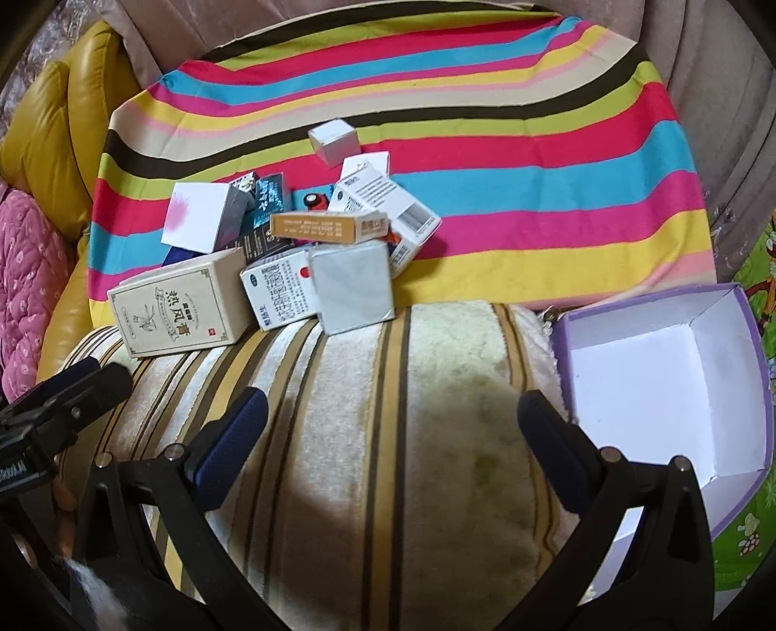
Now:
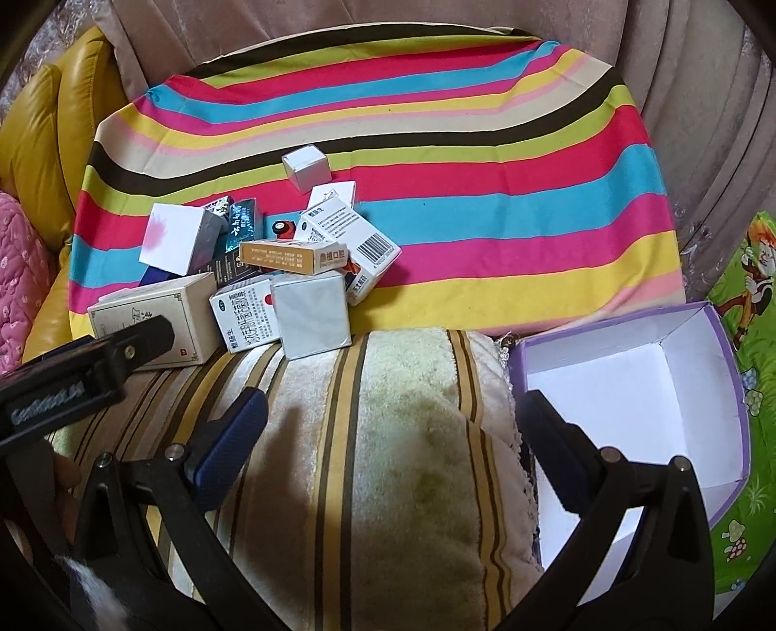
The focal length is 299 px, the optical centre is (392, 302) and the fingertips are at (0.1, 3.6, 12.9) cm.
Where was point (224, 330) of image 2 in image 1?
[256, 306]
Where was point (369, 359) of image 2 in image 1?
[415, 333]
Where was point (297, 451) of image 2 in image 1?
[343, 434]
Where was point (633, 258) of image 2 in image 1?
[669, 234]
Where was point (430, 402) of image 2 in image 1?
[483, 377]
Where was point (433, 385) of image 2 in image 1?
[484, 359]
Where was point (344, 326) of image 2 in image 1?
[387, 298]
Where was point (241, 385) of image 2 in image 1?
[276, 364]
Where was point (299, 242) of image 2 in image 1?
[335, 212]
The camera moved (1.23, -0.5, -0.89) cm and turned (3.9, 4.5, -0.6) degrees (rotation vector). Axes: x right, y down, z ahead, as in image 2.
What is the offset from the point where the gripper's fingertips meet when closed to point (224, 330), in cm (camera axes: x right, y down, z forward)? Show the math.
Match in image 1: (256, 306)
Lens distortion: too large to triangulate
Depth ≈ 16.8 cm
Right of the camera ≈ -10.7 cm
Down from the camera ≈ 1.8 cm
From the fingertips = (right, down, depth) - fingertips = (-10.7, 1.8, 16.8) - (0.1, 3.6, 12.9) = (-10.8, -1.8, 3.9) cm
If I closed now, would that point be between the fingertips? no
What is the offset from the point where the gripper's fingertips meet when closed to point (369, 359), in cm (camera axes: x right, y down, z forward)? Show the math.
Match in image 1: (415, 333)
Lens distortion: small
Without the rotation = (415, 333) rotated by (-3.9, -4.5, 0.6) degrees = (391, 354)
Shift in x = 391 - 369 = 22 px
Pixels from centre = 391 - 392 = -1 px
Depth = (focal length · move right - pixels from centre · move ahead) / shift = (299 · 1.23 - (-1) · (-0.89)) / 22 = (367.77 - 0.89) / 22 = 366.88 / 22 = 16.7 cm
Right of the camera = (x - centre x) · depth / focal length = (369 - 392) · 16.7 / 299 = -1.3 cm
Down from the camera = (y - centre y) · depth / focal length = (359 - 302) · 16.7 / 299 = 3.2 cm
From the fingertips = (right, down, depth) - fingertips = (-1.3, 3.2, 16.7) - (0.1, 3.6, 12.9) = (-1.4, -0.4, 3.8) cm
If I closed now, would that point be between the fingertips? no
